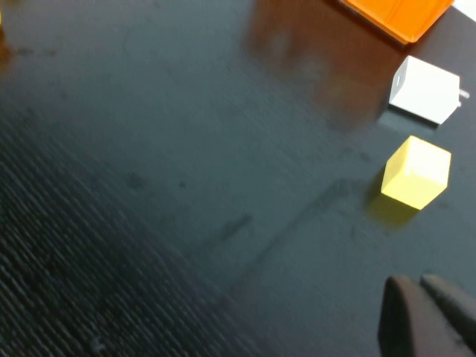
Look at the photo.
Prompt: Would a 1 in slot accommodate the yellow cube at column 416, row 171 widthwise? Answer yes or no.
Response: no

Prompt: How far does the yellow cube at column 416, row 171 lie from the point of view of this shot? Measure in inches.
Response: 13.4 in

